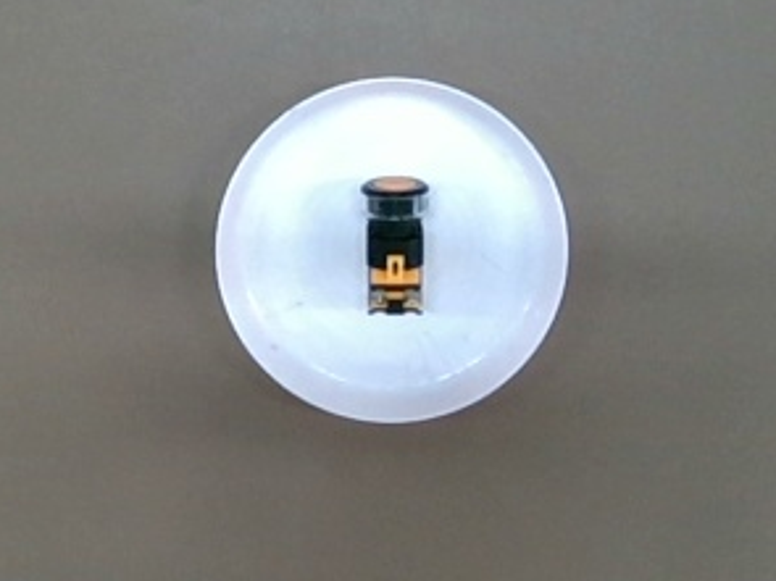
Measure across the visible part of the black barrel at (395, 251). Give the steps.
Physical size: about 7.1 cm
Edge pixels: (395, 177), (395, 314)
Size in the image = 314 - 177 = 137 px
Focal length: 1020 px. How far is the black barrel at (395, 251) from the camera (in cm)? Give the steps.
Distance = focal length * physical size / size in the image = 1020 * 7.1 / 137 = 52.9 cm
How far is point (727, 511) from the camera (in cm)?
56.4
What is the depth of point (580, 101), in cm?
53.5
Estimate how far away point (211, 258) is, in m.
0.570
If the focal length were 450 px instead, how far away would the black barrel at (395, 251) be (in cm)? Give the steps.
Distance = focal length * physical size / size in the image = 450 * 7.1 / 137 = 23.3 cm
